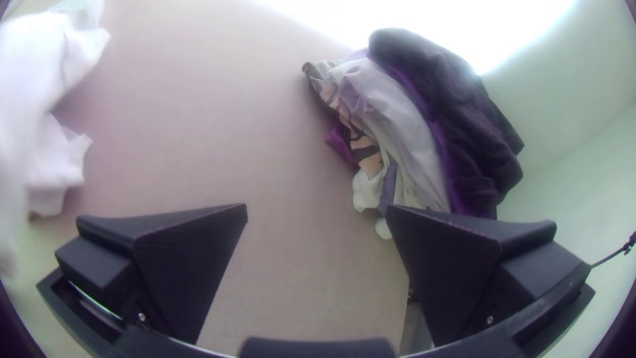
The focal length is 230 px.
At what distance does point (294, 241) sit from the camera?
23.8 cm

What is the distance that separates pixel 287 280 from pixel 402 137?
0.202 meters

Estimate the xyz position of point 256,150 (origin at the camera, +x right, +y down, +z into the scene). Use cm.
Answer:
(-7.4, -0.1, 26.3)

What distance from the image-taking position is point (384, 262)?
281mm

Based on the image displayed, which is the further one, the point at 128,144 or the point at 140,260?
the point at 128,144

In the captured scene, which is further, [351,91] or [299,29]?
[299,29]

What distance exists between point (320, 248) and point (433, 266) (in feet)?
0.661

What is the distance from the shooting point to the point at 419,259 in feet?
0.242

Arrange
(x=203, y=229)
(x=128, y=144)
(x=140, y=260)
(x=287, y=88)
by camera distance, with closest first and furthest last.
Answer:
(x=140, y=260)
(x=203, y=229)
(x=128, y=144)
(x=287, y=88)

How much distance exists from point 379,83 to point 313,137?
11.6 cm

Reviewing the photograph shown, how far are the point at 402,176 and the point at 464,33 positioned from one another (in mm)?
602

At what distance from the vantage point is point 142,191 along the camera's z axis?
17.7 cm

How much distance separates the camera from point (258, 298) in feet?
0.623

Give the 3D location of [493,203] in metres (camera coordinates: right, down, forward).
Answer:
(0.183, 0.054, 0.181)

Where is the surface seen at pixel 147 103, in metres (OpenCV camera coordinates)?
(-0.206, -0.058, 0.212)

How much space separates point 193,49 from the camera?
275mm

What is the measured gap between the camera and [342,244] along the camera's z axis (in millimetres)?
265

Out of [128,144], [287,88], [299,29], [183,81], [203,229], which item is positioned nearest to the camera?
[203,229]

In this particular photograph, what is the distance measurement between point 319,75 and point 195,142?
0.200 m

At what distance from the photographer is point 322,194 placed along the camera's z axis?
28.3 centimetres

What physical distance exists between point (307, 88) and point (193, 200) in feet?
0.781

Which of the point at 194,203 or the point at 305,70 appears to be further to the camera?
the point at 305,70

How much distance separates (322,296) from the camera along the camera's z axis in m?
0.222
